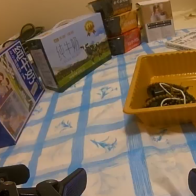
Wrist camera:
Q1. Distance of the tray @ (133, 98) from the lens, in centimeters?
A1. approx. 39.1 centimeters

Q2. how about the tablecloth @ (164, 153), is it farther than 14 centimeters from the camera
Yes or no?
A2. yes

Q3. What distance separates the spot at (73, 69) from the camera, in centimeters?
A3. approx. 67.6 centimeters

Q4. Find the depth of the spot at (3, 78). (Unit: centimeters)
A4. approx. 52.1 centimeters

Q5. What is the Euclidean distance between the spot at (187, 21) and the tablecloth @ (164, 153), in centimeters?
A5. approx. 98.7 centimeters

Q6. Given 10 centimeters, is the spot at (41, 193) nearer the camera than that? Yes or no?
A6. yes

